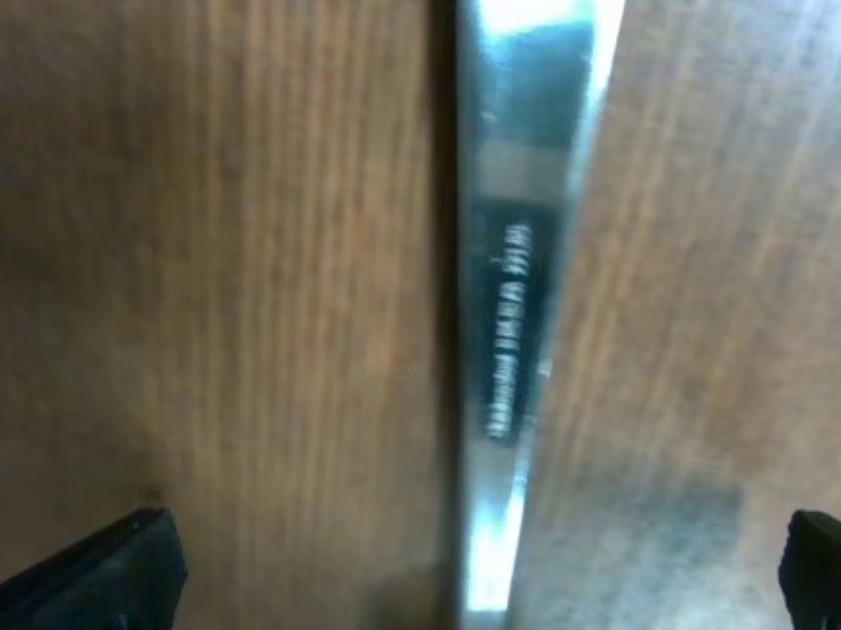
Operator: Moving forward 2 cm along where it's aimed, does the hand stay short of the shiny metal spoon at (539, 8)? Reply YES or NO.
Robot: NO
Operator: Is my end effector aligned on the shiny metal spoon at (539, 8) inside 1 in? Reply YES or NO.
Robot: NO
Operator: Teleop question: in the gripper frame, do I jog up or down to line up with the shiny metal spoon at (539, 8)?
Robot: up
